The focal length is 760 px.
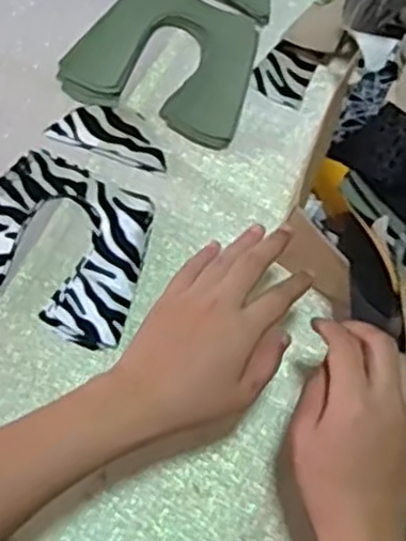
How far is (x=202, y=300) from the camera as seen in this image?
47.3cm

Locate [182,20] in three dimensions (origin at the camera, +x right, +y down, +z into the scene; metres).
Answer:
(-0.018, -0.230, 0.678)

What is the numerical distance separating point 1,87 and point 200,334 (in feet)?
1.098

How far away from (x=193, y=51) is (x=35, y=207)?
20.7cm

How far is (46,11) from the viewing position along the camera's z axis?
2.227 ft

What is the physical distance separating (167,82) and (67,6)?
12.2cm

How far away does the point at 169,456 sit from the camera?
59.7cm

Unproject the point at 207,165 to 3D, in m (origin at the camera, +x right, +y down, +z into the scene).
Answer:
(0.004, -0.091, 0.653)

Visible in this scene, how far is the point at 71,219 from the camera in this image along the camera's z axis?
0.634m

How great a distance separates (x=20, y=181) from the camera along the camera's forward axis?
62.6 centimetres

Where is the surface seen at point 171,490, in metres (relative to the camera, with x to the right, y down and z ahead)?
(-0.025, 0.156, 0.588)

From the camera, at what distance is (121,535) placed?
57.6cm

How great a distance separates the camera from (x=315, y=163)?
55.8cm

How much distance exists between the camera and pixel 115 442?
43.7cm

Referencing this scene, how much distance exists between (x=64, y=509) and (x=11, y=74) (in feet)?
1.195

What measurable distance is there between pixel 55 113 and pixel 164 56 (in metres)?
0.116

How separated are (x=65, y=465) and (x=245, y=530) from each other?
20.2 cm

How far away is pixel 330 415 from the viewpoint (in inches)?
17.89
